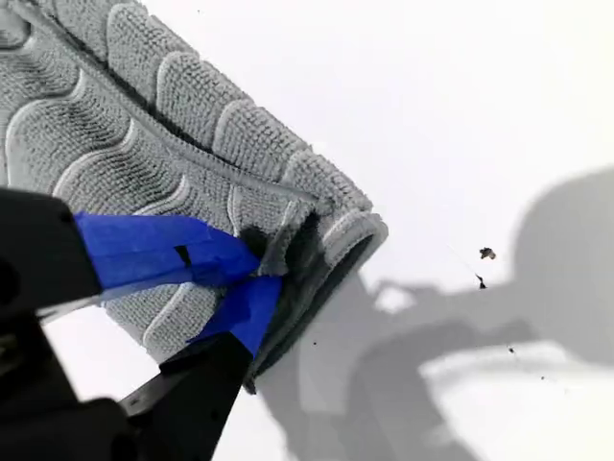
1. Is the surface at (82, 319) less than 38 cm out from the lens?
Yep.
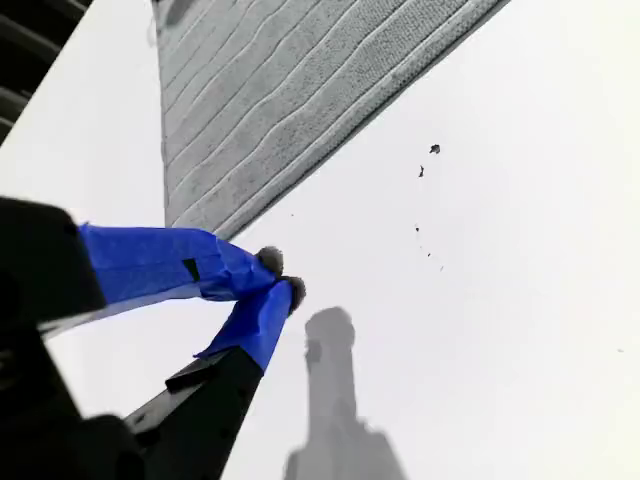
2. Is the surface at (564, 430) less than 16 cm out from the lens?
Yep.
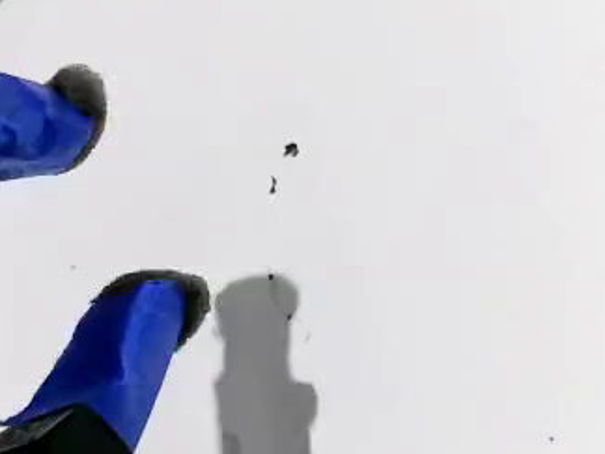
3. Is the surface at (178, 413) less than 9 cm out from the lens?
Nope.
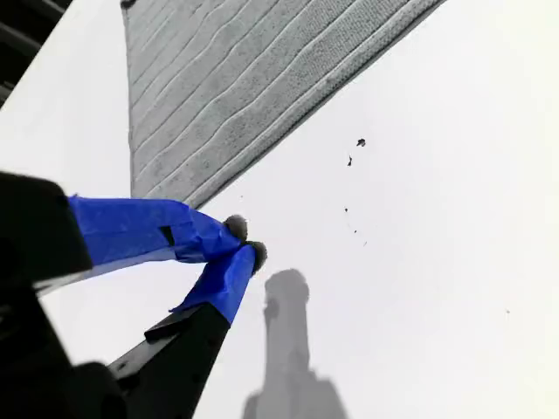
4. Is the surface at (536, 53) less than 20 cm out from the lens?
Yep.
